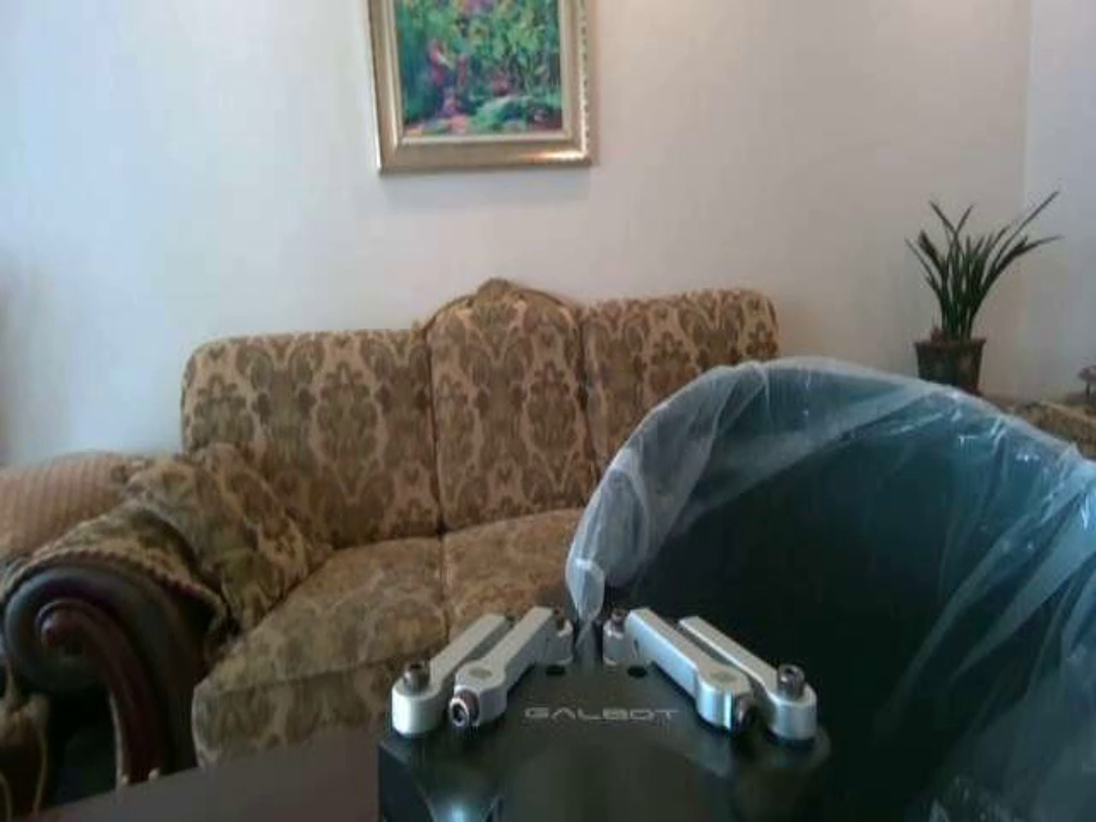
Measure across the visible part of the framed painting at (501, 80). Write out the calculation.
Real size ≈ 78.9 cm
Edges: (374, 86), (588, 77)
Size in pixels = sqrt((588 - 374)^2 + (86 - 77)^2) = 214 px
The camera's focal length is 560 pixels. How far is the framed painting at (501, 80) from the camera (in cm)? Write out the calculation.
Distance = focal length * real size / size in pixels = 560 * 78.9 / 214 = 206.5 cm
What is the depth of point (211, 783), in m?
0.77
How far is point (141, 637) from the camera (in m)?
1.14
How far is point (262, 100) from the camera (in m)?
1.92
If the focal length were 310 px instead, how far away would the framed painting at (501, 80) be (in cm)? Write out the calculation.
Distance = focal length * real size / size in pixels = 310 * 78.9 / 214 = 114.3 cm
